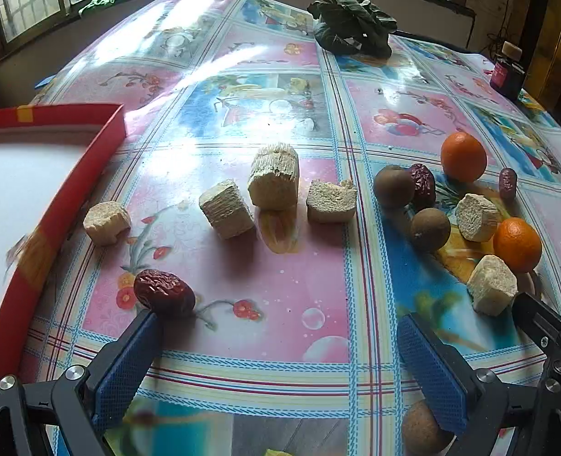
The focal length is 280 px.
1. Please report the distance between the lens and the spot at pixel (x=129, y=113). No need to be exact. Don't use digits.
twenty-three centimetres
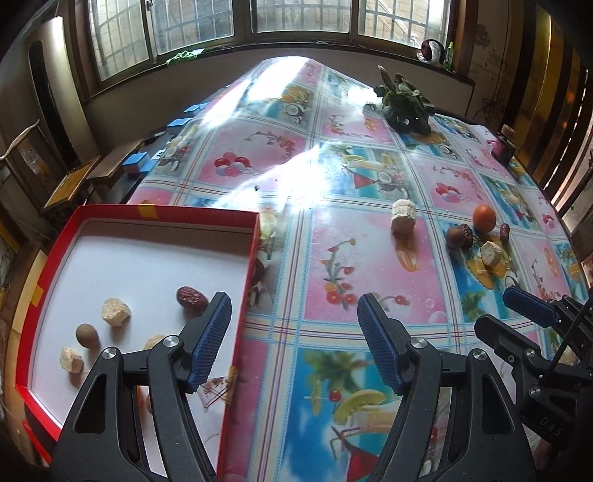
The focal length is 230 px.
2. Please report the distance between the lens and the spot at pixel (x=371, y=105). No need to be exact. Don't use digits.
forty-three centimetres
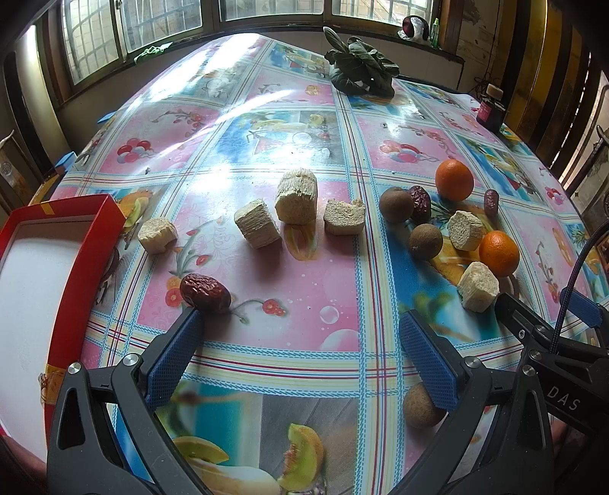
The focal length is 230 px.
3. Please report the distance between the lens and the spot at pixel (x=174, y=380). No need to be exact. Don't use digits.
seven centimetres
